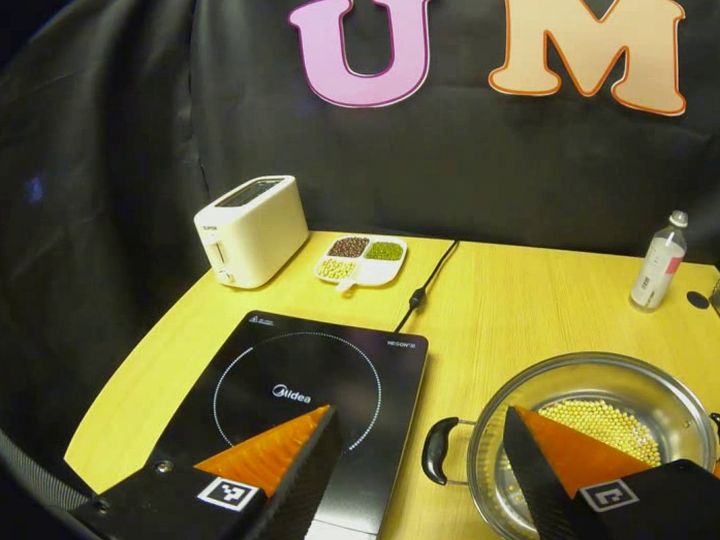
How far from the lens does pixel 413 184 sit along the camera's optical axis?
0.60 m

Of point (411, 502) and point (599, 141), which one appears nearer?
point (411, 502)

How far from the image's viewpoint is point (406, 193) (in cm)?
61.6

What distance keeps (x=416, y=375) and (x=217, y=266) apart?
16.59 inches

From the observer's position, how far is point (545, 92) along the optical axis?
385 mm

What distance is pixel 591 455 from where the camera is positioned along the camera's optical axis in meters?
0.08

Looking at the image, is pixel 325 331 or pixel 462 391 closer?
pixel 462 391

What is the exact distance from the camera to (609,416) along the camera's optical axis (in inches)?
9.60

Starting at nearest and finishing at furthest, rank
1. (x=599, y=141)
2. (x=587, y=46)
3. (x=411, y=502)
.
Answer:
(x=411, y=502)
(x=587, y=46)
(x=599, y=141)

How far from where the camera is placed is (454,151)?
1.726 ft

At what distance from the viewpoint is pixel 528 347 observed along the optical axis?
14.99 inches

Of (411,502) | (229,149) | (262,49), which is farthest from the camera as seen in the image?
(229,149)

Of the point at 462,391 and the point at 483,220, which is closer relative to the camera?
the point at 462,391

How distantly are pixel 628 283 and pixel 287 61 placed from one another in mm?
801

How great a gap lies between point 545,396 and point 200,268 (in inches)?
34.29

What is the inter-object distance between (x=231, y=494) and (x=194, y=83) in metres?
0.88

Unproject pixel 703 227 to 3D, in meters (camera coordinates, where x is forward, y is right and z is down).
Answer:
(0.360, 0.636, -0.100)

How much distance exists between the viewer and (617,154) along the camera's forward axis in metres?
0.39

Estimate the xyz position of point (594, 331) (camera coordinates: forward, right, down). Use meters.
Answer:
(0.372, 0.326, 0.101)

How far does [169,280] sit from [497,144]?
82.7 cm

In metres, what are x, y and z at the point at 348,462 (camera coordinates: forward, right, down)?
(0.253, -0.019, 0.196)

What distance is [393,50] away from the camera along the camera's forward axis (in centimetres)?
44.2

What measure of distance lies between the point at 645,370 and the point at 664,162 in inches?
16.51
